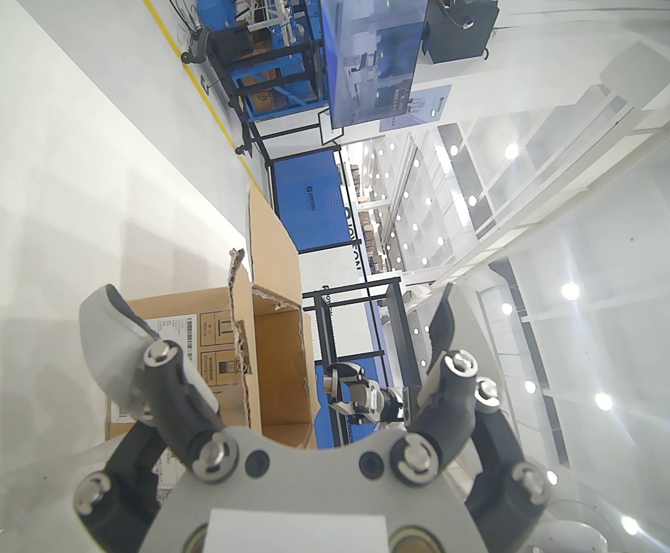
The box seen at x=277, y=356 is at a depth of 0.57 m.
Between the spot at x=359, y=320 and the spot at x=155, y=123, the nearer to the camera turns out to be the spot at x=155, y=123.
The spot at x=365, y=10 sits 1.89 m from the camera.
